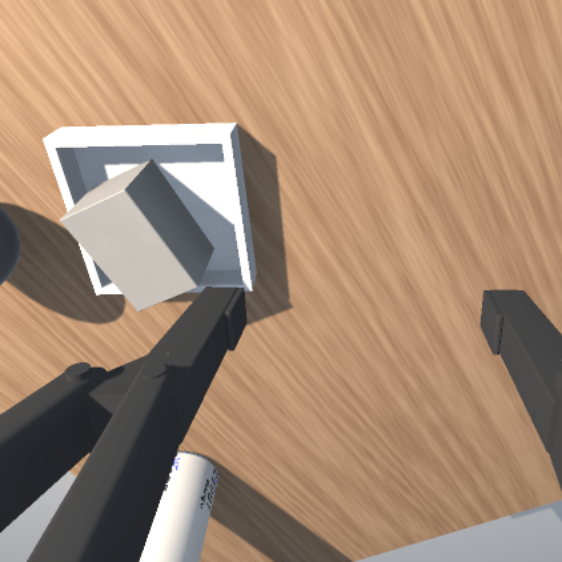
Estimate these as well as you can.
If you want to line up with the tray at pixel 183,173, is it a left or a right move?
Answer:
My answer: left.
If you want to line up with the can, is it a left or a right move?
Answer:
My answer: left.
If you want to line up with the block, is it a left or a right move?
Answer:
My answer: left.
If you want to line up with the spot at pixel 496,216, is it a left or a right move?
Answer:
My answer: right.
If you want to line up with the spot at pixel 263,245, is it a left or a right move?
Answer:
My answer: left.
